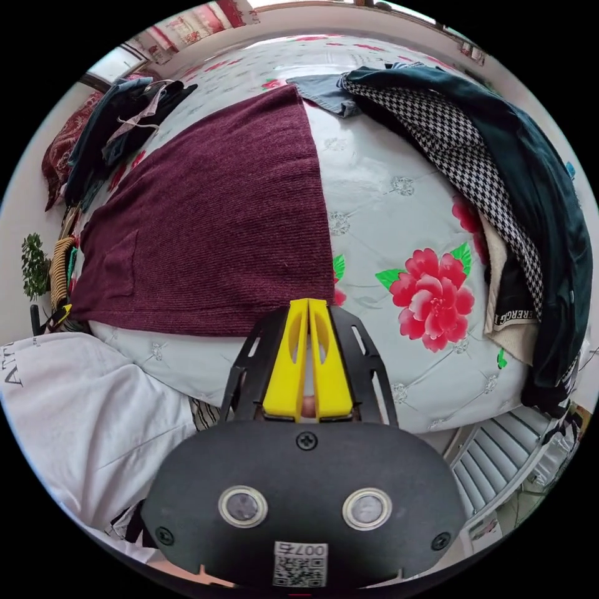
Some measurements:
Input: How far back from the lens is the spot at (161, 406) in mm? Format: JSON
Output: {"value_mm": 257}
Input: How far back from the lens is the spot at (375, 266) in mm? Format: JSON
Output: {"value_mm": 204}
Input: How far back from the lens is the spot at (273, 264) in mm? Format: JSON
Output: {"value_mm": 215}
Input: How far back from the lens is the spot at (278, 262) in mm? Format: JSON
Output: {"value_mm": 214}
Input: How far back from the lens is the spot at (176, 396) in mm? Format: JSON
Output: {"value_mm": 288}
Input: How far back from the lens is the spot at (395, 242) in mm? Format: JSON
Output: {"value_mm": 199}
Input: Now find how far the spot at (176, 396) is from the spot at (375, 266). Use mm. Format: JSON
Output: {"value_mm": 444}
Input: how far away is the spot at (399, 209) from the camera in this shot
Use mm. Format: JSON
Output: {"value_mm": 196}
